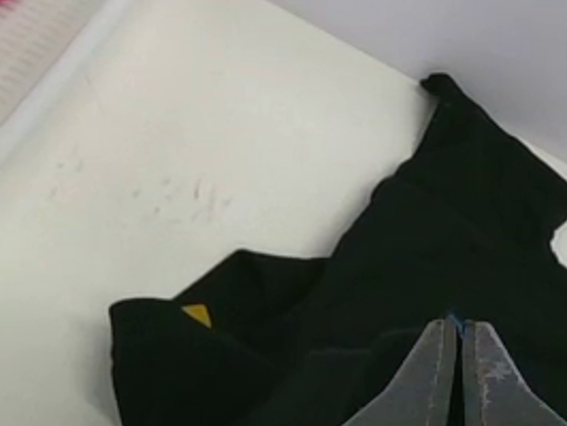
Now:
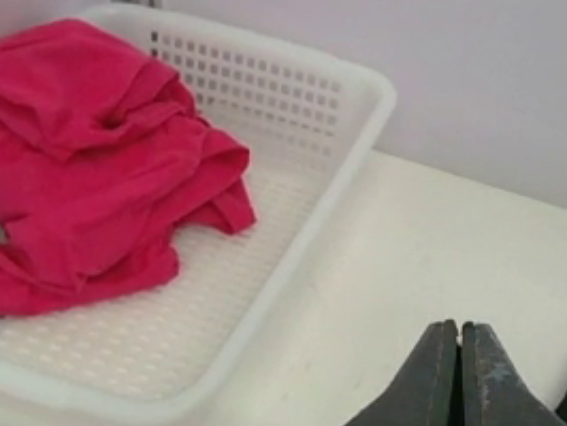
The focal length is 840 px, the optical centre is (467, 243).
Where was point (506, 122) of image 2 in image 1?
out of view
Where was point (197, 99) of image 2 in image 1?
out of view
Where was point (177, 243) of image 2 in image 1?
out of view
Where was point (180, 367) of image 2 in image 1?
out of view
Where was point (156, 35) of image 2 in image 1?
out of view
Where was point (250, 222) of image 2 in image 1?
out of view
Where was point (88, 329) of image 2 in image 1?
out of view
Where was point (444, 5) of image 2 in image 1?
out of view
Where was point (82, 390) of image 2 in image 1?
out of view
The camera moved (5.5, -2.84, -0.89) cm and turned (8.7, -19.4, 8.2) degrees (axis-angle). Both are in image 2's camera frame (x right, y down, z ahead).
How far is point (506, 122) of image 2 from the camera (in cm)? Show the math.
Match in image 1: out of view, so can't triangulate
Depth ~ 69.0 cm
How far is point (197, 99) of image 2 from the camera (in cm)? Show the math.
Match in image 1: out of view, so can't triangulate
Depth ~ 69.4 cm
